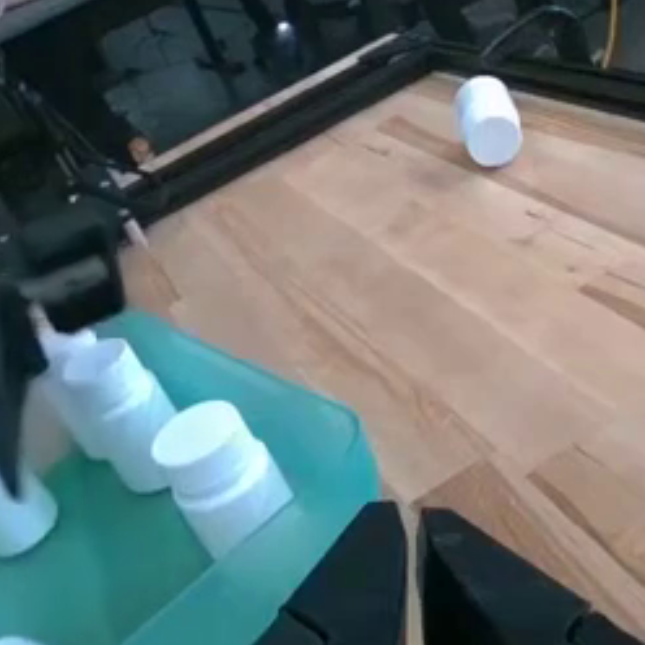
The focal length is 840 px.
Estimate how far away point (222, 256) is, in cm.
61.6
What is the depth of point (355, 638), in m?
0.07
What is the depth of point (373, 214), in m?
0.58
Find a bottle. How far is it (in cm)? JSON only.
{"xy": [230, 485], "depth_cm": 30.2}
